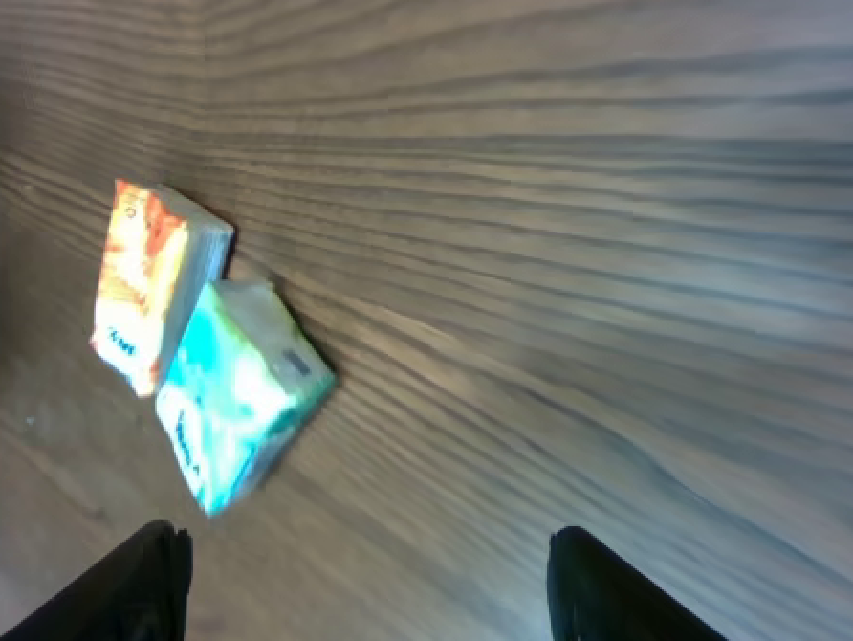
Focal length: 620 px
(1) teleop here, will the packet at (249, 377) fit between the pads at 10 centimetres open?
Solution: Yes.
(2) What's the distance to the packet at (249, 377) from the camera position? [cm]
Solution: Approximately 19.8 centimetres.
